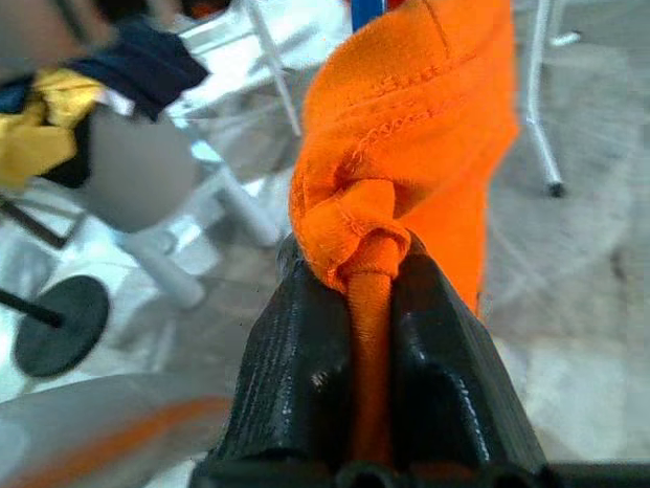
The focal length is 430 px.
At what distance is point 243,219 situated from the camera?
100.9cm

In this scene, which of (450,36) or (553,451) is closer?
(450,36)

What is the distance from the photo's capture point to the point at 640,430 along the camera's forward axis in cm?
69.1

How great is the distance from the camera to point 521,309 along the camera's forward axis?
2.762 feet

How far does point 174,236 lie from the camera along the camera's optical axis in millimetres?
1213

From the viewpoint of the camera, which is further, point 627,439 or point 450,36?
point 627,439

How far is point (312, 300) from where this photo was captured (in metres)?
0.063

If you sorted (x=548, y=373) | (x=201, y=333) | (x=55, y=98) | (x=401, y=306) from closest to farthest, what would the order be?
(x=401, y=306) → (x=55, y=98) → (x=548, y=373) → (x=201, y=333)

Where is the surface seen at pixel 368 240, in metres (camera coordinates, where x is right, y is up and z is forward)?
(0.007, 0.001, 0.067)

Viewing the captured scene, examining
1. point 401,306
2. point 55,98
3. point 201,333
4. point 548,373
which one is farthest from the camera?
point 201,333

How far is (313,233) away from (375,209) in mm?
11

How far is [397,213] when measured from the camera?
0.082 meters

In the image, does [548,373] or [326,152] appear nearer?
[326,152]

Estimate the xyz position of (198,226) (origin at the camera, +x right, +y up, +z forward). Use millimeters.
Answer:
(-360, 49, 1205)

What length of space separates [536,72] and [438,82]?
98.6cm

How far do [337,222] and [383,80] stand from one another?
1.06 inches

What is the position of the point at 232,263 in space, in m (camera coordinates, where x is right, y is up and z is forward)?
(-0.238, -0.050, 1.097)

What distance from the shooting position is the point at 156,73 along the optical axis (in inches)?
26.04

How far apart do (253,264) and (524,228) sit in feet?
2.090

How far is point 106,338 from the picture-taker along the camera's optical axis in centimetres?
109.0

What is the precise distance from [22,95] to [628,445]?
105.8 centimetres

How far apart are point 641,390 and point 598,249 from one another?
26.9 cm

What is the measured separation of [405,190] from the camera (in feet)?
0.260
